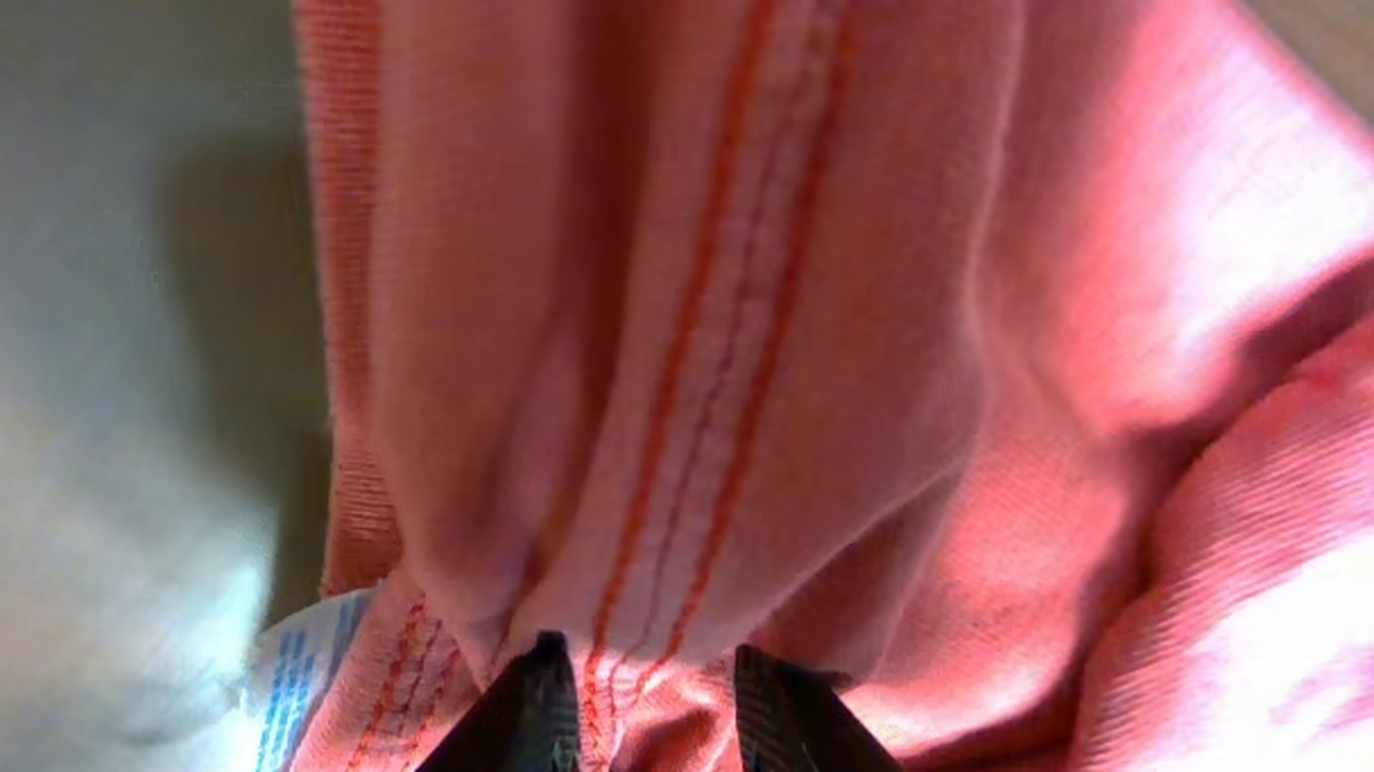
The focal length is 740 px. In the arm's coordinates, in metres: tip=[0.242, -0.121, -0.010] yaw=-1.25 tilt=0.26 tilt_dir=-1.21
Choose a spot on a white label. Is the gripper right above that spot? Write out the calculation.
White label: at (299, 682)
Spot straight below the gripper: (647, 669)
Gap right in the picture: about -0.043 m
Gap up in the picture: about 0.002 m
Picture right, in the arm's axes = (cos(yaw), sin(yaw)) = (cos(-1.25), sin(-1.25)) = (0.315, -0.949)
Picture up, in the arm's axes = (-sin(yaw), cos(yaw)) = (0.949, 0.315)
Move = gap right * picture right + gap up * picture up = -0.043 * (0.315, -0.949) + 0.002 * (0.949, 0.315) = (-0.012, 0.041) m
Target = tip + move = (0.242, -0.121) + (-0.012, 0.041) = (0.230, -0.080) m
Distance to move = sqrt((-0.012)^2 + 0.041^2) = 0.043 m
Lined up (within 0.02 m)? 0.043 >= 0.02, so no
